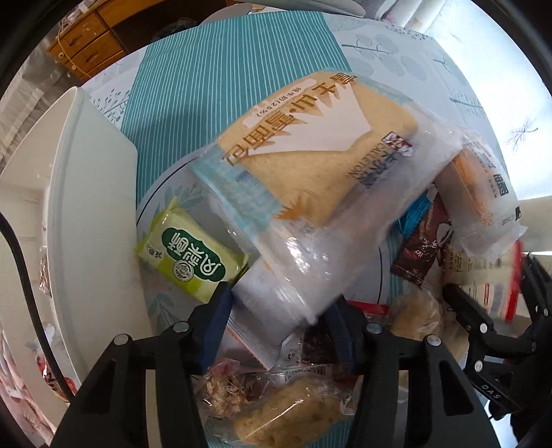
Q1. From where this photo was taken, how far away is the surface at (254, 69)? A rough figure will do.
A1. 0.15 metres

Q2. the depth at the surface at (132, 316)? A rough figure will do.
A2. 0.11 metres

Q3. What depth would a depth sensor at the camera report for the surface at (314, 104)? A rough figure will do.
A3. 0.10 metres

Q4. I want the one farther from the camera, the surface at (386, 212) or the surface at (130, 298).
A4. the surface at (130, 298)

